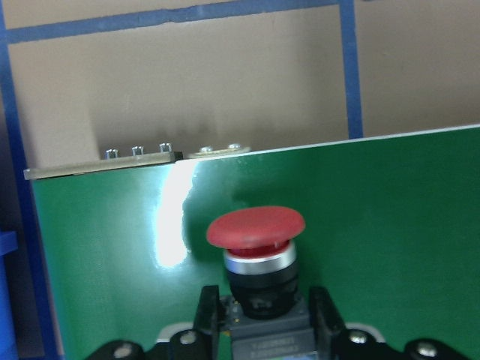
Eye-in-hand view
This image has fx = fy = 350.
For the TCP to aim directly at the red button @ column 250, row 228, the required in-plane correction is 0.9 centimeters left and 4.0 centimeters up.
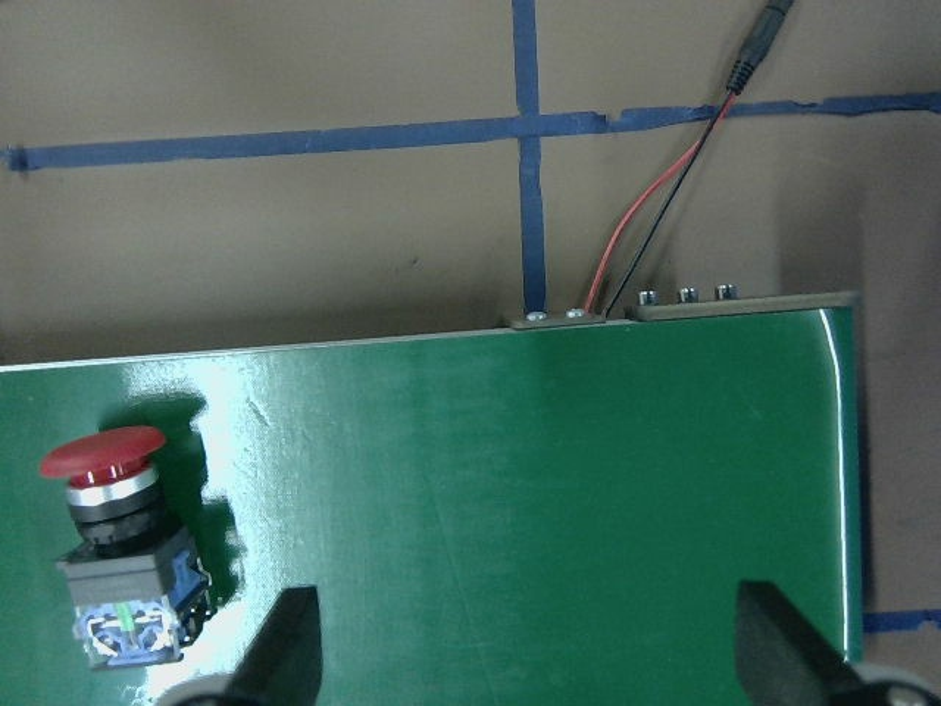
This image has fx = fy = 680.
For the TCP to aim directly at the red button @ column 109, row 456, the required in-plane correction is 13.8 centimeters left and 1.6 centimeters up.
